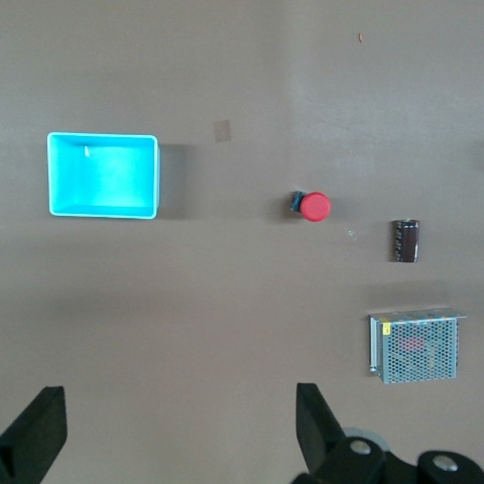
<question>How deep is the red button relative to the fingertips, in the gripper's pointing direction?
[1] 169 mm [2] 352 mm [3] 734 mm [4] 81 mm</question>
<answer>2</answer>
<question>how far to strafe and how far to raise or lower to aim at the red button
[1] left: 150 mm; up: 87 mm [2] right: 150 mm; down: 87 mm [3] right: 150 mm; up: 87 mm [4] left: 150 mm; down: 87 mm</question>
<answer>3</answer>
